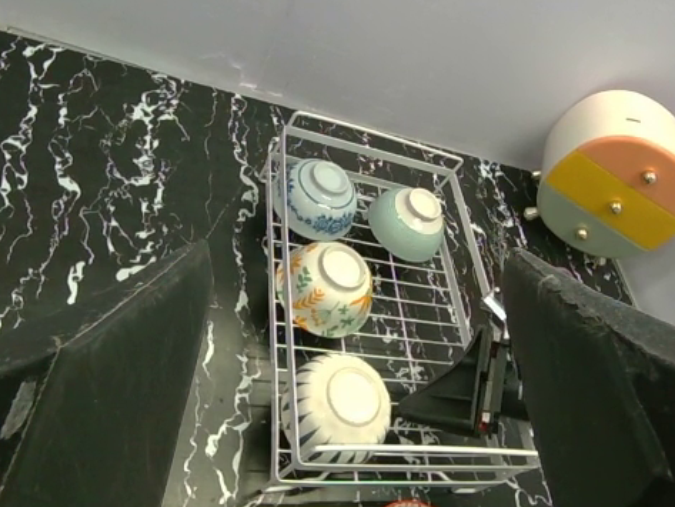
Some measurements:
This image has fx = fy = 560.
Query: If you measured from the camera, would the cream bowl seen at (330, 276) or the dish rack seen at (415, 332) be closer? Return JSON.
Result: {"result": "cream bowl"}
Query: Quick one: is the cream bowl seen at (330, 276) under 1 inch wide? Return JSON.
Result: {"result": false}
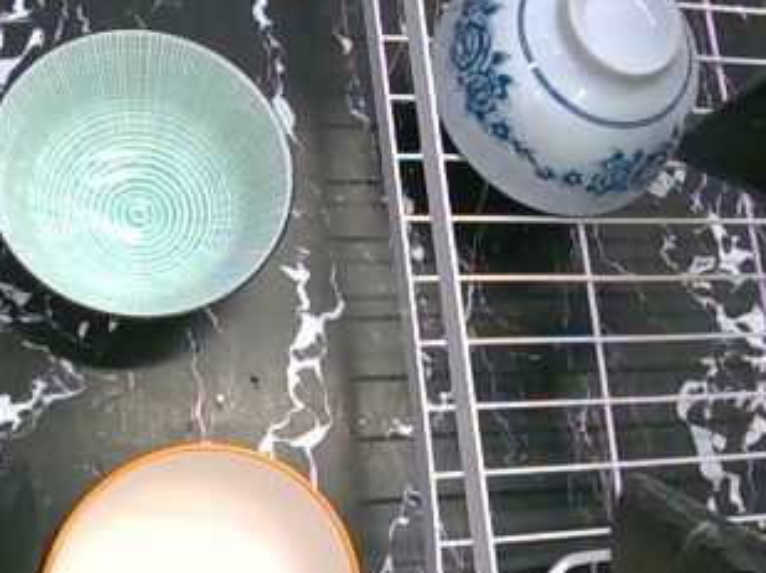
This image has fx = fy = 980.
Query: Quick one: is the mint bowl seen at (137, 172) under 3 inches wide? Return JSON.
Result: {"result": false}
